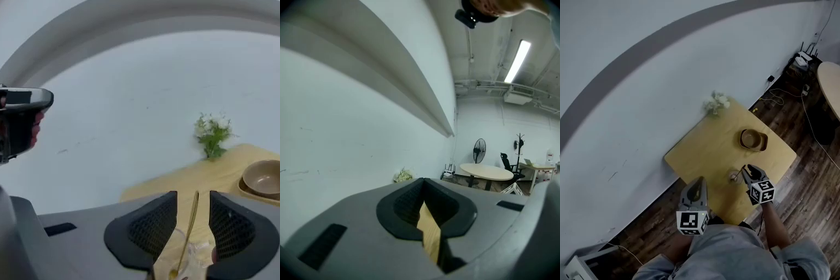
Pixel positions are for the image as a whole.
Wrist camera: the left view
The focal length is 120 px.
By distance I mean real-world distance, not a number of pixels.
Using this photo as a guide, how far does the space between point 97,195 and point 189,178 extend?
0.472 m

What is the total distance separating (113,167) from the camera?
0.561 m

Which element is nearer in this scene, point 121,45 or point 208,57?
point 208,57

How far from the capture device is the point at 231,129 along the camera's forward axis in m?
0.429

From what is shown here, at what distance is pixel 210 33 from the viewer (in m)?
0.363

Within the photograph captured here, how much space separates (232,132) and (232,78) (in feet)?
0.848

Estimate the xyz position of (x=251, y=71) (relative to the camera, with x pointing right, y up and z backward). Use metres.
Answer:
(0.509, 0.343, -0.353)

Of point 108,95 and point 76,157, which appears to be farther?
point 76,157

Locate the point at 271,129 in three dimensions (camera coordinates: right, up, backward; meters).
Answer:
(0.692, 0.054, -0.378)

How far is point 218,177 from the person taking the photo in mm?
346

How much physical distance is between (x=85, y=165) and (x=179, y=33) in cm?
72.8

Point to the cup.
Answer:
(188, 269)

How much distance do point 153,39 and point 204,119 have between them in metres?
0.418

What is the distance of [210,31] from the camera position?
36.2 centimetres

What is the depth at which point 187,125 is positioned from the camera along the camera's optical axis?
1.532 feet

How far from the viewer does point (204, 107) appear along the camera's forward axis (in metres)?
0.436

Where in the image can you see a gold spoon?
(187,237)

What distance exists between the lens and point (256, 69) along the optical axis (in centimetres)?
34.3
